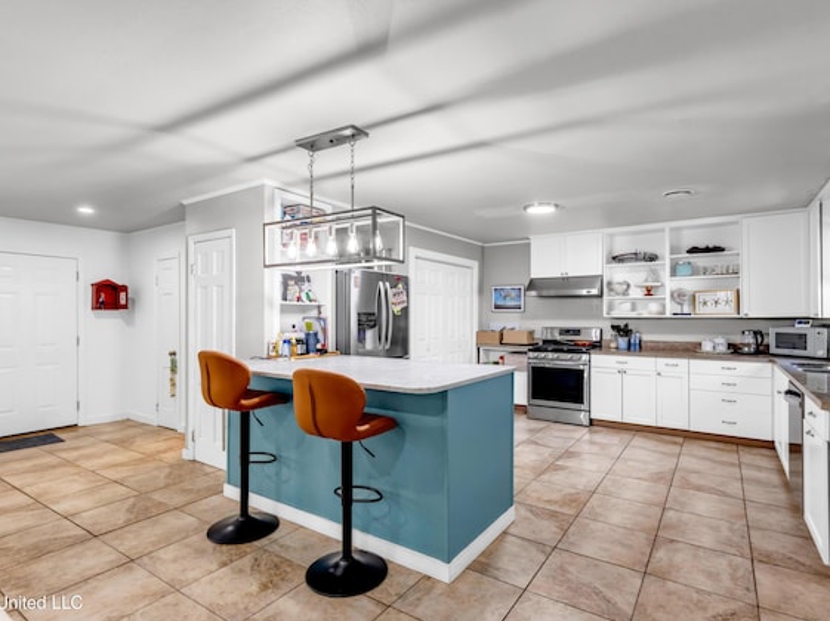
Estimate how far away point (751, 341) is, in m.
5.176
